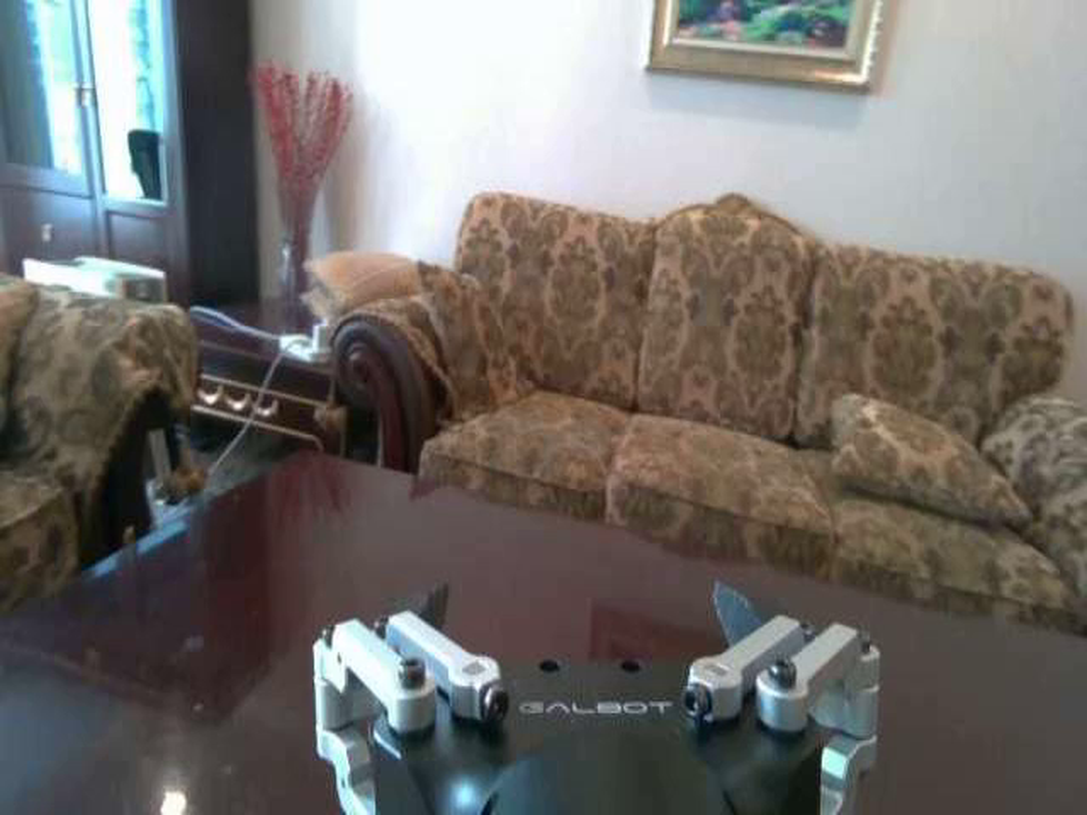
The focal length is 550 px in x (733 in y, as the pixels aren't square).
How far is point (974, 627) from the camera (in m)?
0.901
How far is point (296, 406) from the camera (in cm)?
178.9
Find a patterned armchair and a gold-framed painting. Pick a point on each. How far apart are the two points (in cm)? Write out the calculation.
Patterned armchair: pixel (688, 347), depth ≈ 194.6 cm
Gold-framed painting: pixel (787, 41), depth ≈ 201.3 cm
Offset in the image plane ≈ 93.2 cm
Depth offset = 201.3 − 194.6 = 6.7 cm
Distance = √(offset in the image plane² + depth offset²) = √(93.2² + 6.7²) = 93.4 cm
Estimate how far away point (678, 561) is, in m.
1.003
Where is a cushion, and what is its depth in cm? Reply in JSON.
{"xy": [895, 454], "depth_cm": 146.9}
